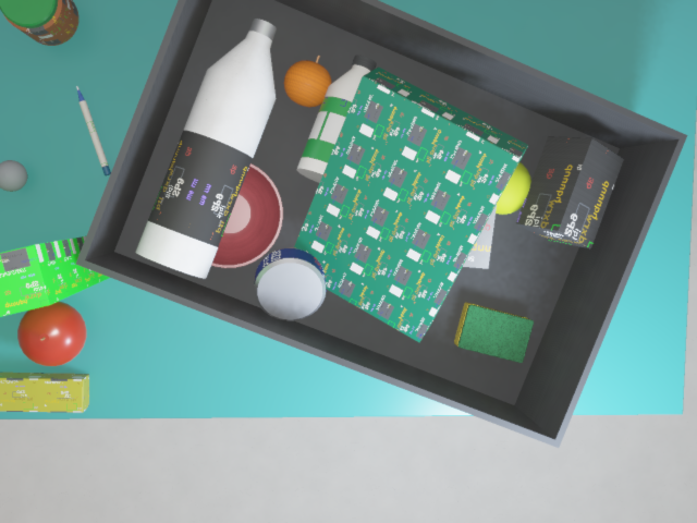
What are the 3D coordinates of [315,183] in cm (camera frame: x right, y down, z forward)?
(-4.4, -10.4, 108.9)

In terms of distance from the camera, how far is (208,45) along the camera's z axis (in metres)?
1.064

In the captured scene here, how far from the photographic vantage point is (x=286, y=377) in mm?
1107

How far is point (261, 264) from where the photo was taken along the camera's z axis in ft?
3.167

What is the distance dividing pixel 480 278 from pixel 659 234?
10.31 inches

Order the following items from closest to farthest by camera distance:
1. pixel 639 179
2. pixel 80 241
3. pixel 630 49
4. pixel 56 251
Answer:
1. pixel 56 251
2. pixel 80 241
3. pixel 639 179
4. pixel 630 49

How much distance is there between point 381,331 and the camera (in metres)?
1.112

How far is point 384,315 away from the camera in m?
0.983

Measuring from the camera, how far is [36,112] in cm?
105.3

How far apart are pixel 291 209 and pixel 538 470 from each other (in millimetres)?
1063

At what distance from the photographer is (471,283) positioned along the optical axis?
3.669 ft

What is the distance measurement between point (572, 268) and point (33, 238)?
0.724 meters

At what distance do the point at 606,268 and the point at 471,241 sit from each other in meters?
0.221

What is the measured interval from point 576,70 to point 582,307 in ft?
1.079

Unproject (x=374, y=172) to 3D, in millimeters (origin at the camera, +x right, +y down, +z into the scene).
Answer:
(29, -99, 912)

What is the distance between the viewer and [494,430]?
1833 millimetres

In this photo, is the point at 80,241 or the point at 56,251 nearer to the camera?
the point at 56,251

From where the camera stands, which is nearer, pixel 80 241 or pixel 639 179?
pixel 80 241

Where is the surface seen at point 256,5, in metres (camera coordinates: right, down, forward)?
(-0.121, -0.334, 1.066)

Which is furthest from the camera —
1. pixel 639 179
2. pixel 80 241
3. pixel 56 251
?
pixel 639 179

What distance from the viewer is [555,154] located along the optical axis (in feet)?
3.390

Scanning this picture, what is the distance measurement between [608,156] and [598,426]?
101.2cm

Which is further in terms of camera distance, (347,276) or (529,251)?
(529,251)
